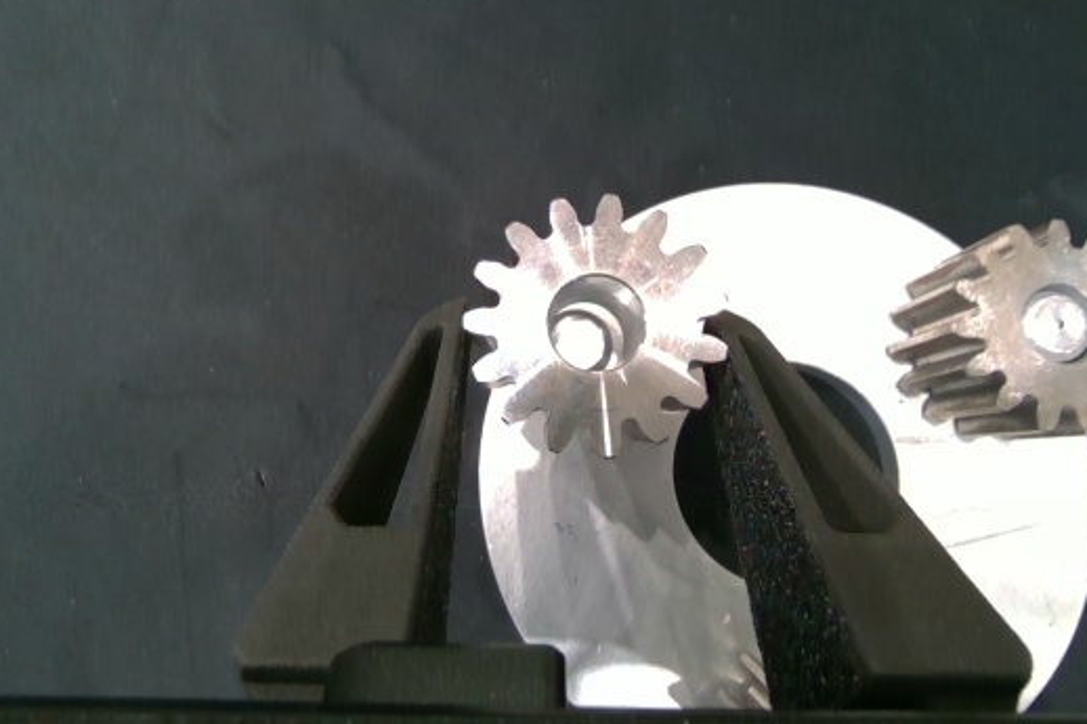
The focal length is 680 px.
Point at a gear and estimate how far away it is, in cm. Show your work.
Pixel: (1029, 345)
Opposite edges: (1024, 229), (1038, 434)
Size in pixels = √((1038 - 1024)² + (434 - 229)²) = 205 px
Actual size ≈ 4.1 cm
Distance from the camera = focal length × actual size / size in pixels = 680 × 4.1 / 205 = 13.6 cm
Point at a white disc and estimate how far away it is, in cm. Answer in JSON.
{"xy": [620, 594], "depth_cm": 15.0}
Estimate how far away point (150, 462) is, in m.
0.166
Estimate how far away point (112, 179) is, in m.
0.179
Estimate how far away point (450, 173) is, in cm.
17.7
